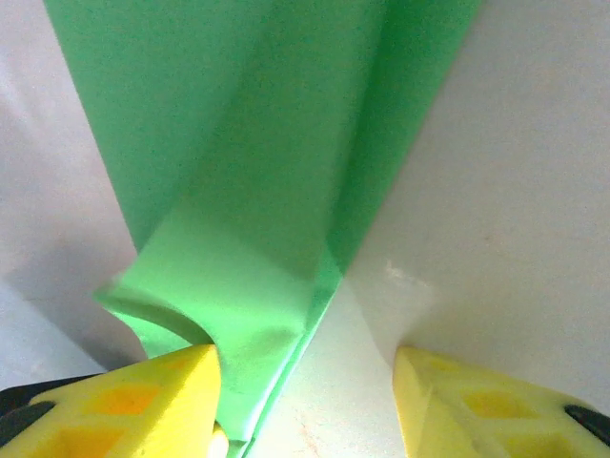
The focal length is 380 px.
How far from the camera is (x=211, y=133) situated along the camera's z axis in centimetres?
8.2

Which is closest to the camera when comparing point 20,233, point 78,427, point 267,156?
point 78,427

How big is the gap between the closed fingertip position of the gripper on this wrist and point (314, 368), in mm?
13

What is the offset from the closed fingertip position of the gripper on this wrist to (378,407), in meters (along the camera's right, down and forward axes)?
(0.019, 0.015, 0.008)

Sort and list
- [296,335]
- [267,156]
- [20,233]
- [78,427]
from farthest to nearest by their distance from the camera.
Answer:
[20,233] → [296,335] → [267,156] → [78,427]

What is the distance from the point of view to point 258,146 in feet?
0.259

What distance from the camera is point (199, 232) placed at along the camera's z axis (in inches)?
3.80

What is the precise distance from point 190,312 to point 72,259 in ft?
0.174

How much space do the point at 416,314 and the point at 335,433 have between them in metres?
0.056

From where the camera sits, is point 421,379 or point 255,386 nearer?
point 421,379

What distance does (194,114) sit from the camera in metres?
0.082

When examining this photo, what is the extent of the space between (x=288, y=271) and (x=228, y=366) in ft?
0.129

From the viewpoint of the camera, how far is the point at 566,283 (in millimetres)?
68

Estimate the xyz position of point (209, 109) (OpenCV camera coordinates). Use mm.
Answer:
(-20, -25, 79)

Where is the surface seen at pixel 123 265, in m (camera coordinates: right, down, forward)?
(-0.057, 0.012, 0.119)

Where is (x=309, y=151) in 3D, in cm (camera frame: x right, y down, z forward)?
(0.1, -1.6, 7.5)

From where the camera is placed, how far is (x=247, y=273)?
96 millimetres

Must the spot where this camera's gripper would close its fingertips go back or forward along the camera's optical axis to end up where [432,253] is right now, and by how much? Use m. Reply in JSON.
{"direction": "back", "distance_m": 0.018}

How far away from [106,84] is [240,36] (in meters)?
0.040

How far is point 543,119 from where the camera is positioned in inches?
2.29

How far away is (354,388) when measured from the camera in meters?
0.102

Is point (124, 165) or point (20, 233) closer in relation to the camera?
point (124, 165)

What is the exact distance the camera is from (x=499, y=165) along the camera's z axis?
0.208 ft

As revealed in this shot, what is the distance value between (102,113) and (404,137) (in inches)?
2.91

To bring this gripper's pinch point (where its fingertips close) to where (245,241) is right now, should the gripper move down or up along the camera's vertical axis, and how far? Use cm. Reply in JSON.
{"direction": "up", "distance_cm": 3.0}

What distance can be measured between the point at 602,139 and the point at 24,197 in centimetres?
15.3

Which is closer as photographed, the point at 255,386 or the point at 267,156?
the point at 267,156
